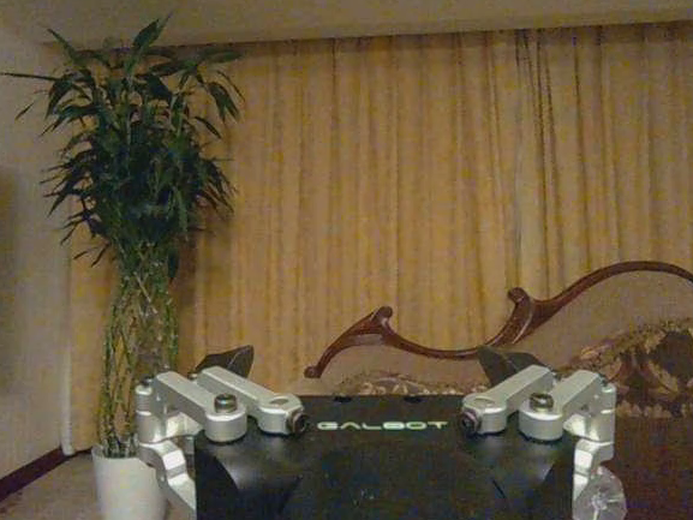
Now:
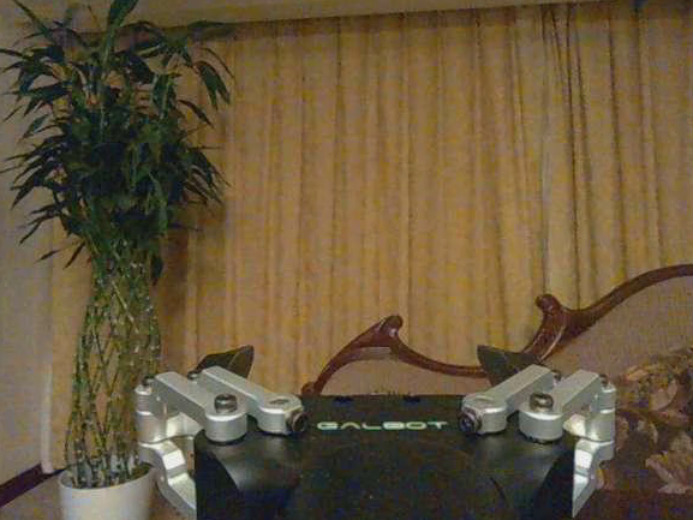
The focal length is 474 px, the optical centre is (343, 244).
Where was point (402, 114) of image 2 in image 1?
[391, 127]
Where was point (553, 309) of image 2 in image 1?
[522, 300]
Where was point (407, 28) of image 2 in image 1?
[395, 49]
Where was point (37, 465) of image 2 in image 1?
[58, 447]
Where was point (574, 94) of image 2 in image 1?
[544, 109]
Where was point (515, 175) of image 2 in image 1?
[492, 182]
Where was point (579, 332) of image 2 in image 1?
[544, 319]
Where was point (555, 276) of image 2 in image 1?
[525, 271]
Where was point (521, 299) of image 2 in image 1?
[496, 292]
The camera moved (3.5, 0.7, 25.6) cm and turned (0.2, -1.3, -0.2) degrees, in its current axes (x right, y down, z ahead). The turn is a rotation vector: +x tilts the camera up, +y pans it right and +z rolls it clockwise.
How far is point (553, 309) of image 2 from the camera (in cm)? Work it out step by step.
Match in image 1: (522, 300)
Lens distortion: small
Corrected for the turn = (522, 300) rotated by (-0.2, 1.3, 0.2) degrees = (534, 303)
Parallax in x = 534 - 553 = -19 px
Pixels from centre = 534 - 343 = 191 px
Depth = (focal length * move right - pixels from centre * move ahead) / parallax = (474 * 3.5 - 191 * 25.6) / (-19) = (1659 - 4889.6) / (-19) = -3230.6 / (-19) = 170.0 cm
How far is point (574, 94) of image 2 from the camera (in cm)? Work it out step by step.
Match in image 1: (544, 109)
Lens distortion: small
Corrected for the turn = (544, 109) rotated by (-0.2, 1.3, 0.2) degrees = (557, 110)
Parallax in x = 557 - 574 = -17 px
Pixels from centre = 557 - 343 = 214 px
Depth = (focal length * move right - pixels from centre * move ahead) / parallax = (474 * 3.5 - 214 * 25.6) / (-17) = (1659 - 5478.4) / (-17) = -3819.4 / (-17) = 224.7 cm
